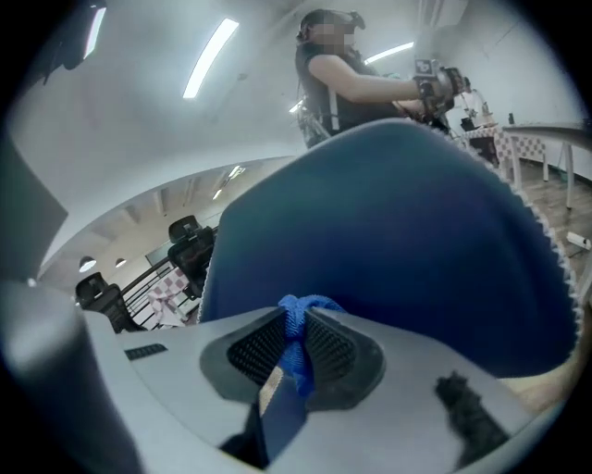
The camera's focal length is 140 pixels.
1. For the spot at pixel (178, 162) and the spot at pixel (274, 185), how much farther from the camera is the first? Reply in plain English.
The spot at pixel (178, 162) is farther by 1.894 m.
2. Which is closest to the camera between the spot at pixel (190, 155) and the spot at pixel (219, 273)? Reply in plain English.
That's the spot at pixel (219, 273).
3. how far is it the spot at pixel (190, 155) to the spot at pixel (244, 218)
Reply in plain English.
approx 3.465 m
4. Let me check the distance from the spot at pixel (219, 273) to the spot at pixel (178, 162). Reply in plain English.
3.293 m or so.
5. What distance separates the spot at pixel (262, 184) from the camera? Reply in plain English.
0.138 m or so.
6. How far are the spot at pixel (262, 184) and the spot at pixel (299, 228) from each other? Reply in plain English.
Roughly 0.066 m.
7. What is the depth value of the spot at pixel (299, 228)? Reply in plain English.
Close to 0.116 m.
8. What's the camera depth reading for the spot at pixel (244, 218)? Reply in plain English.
It's about 0.153 m away.
